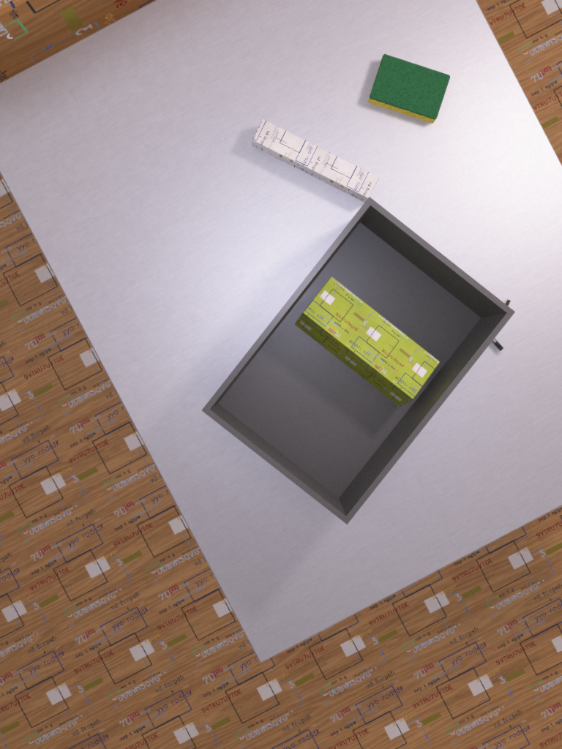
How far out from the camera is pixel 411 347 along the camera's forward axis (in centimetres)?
138.9

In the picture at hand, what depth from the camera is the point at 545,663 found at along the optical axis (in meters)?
2.151

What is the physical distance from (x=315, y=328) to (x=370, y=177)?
0.249m

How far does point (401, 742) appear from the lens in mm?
2155

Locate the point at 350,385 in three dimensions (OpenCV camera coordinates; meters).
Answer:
(0.111, 0.017, 1.460)

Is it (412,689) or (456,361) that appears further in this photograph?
(412,689)

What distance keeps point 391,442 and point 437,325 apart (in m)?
0.211

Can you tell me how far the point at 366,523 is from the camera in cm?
146.8

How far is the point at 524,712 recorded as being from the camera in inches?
84.77

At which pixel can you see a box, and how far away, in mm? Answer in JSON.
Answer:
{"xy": [314, 160], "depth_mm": 1413}

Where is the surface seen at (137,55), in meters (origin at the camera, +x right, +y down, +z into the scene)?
(-0.226, -0.502, 1.453)

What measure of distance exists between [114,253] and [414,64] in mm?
551

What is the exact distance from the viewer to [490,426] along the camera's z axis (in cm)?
146.4

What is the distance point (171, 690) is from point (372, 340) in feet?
3.843

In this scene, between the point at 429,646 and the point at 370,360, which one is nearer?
the point at 370,360

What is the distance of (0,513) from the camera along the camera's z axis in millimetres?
2145

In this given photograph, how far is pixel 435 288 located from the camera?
1.457 metres
